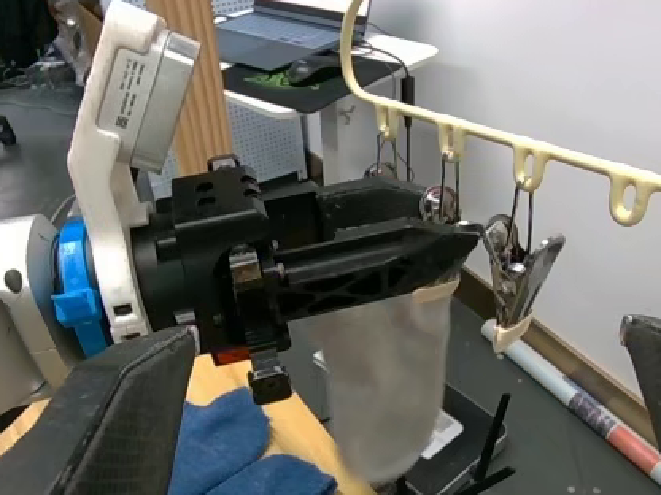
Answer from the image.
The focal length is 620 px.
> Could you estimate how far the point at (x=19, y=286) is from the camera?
Around 18.7 cm.
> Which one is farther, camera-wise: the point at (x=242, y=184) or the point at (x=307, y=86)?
The point at (x=307, y=86), I'd say.
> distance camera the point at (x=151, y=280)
Roughly 18.8 cm.
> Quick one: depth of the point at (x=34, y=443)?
Around 6.7 cm.
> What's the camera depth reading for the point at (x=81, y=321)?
18.9 cm from the camera.
